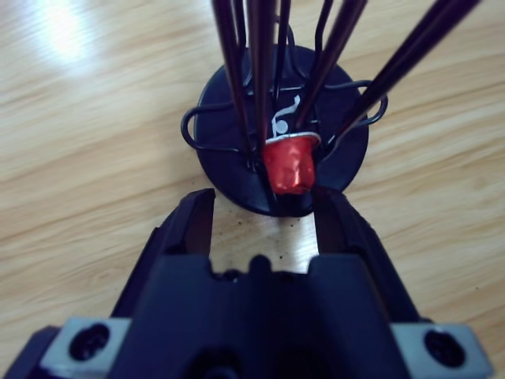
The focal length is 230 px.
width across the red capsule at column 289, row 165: 2.5 cm
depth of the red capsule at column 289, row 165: 11.2 cm
